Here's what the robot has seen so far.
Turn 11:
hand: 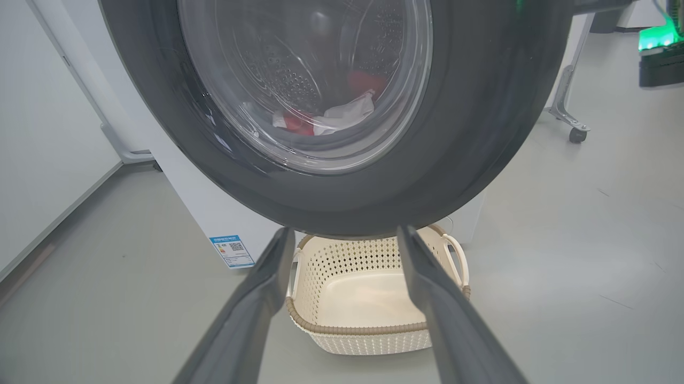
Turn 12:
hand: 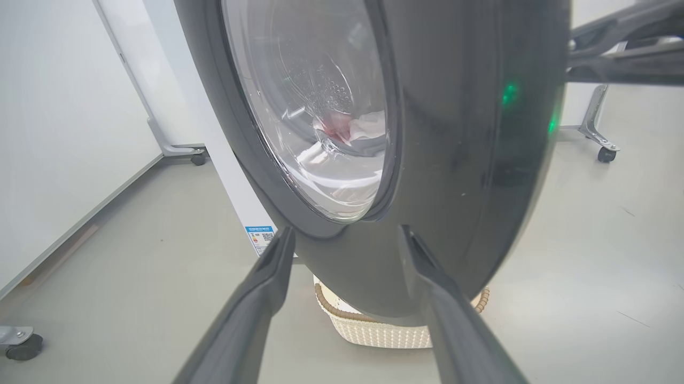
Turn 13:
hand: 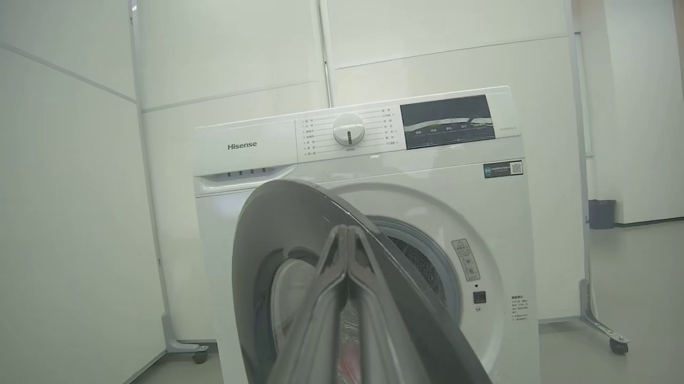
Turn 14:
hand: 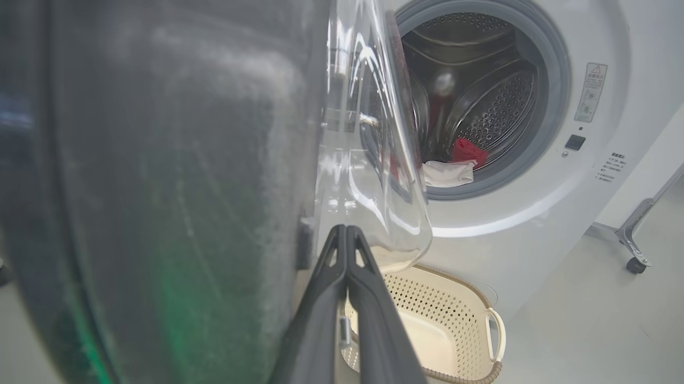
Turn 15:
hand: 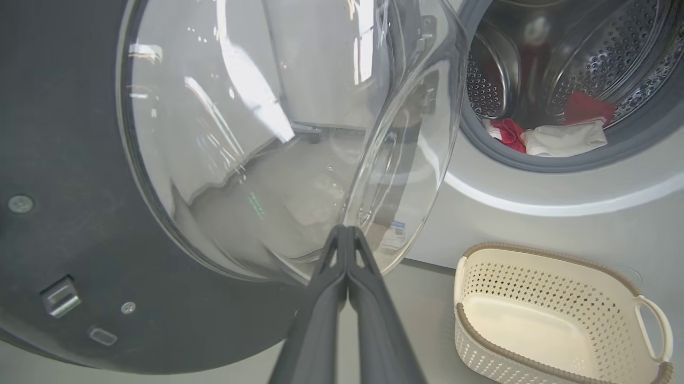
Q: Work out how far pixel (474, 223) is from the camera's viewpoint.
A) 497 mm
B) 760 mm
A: A
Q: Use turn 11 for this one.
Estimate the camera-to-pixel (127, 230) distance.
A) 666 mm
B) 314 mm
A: A
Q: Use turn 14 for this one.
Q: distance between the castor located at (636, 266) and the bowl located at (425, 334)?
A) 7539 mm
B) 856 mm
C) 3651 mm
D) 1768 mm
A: B
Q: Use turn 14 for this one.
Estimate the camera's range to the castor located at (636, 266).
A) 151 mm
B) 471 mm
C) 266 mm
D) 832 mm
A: D
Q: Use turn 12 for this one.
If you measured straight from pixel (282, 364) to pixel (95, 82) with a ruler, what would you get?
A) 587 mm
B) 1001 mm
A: B
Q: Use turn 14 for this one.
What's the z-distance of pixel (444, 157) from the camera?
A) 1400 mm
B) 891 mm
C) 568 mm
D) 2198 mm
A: C
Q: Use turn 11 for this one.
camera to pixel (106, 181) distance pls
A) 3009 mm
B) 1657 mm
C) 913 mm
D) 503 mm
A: C
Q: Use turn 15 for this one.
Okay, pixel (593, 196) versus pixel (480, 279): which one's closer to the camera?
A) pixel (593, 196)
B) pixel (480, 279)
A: A
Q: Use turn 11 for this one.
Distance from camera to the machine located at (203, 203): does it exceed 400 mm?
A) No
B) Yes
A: B
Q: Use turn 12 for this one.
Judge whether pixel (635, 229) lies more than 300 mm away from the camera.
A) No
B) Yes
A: B
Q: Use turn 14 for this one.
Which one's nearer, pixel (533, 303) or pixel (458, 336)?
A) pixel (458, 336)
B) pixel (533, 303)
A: A
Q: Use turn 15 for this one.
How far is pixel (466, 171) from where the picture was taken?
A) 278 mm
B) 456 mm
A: B
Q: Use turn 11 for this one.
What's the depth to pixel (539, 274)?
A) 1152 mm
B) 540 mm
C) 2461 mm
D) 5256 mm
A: B
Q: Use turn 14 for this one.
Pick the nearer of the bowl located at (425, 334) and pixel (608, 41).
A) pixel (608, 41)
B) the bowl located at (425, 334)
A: A
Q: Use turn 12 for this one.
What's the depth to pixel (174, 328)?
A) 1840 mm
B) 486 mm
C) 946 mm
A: B
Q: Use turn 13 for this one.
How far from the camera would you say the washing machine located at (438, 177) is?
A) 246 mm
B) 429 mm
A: B
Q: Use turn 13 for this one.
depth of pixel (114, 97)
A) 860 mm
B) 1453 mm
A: A
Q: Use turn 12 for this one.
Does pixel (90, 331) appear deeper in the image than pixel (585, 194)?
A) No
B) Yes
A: A
